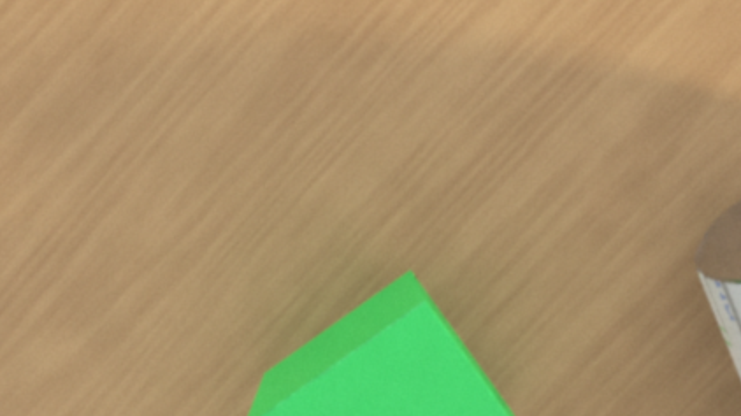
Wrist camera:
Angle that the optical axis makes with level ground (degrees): 86
